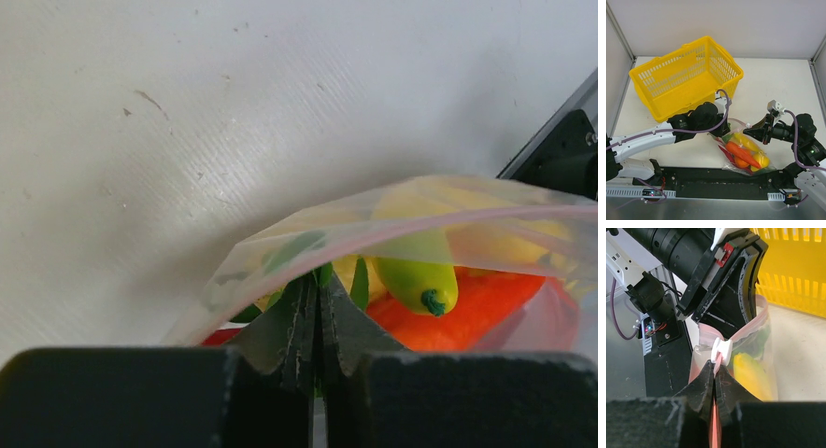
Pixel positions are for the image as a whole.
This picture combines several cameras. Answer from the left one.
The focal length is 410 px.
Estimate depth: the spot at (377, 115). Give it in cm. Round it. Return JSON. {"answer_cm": 34}
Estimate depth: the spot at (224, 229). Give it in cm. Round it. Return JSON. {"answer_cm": 29}
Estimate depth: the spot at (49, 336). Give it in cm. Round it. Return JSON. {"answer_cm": 26}
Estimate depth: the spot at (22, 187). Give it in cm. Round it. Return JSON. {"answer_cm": 25}
